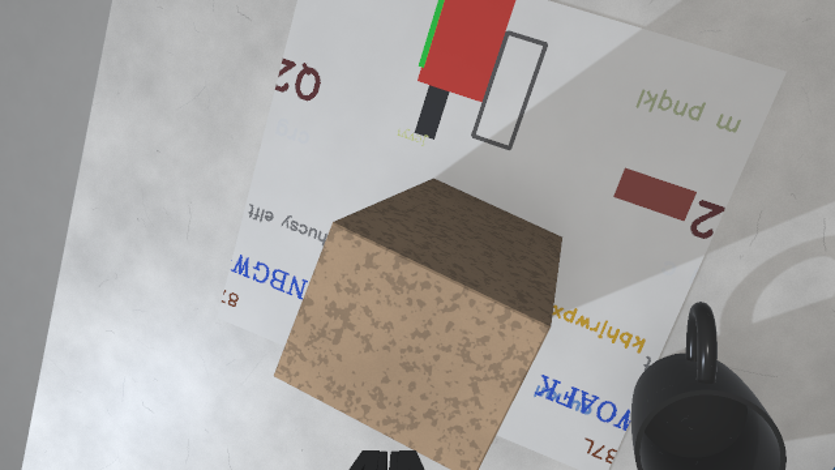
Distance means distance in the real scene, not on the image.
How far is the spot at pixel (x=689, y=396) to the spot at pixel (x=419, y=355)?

Roughly 0.18 m

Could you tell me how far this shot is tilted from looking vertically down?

Roughly 17 degrees

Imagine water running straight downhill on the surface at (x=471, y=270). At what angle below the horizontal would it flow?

Roughly 90 degrees

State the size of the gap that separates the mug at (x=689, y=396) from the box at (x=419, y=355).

Roughly 0.08 m

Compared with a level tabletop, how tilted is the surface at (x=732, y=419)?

Roughly 0 degrees

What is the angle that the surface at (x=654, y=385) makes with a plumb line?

Roughly 2 degrees

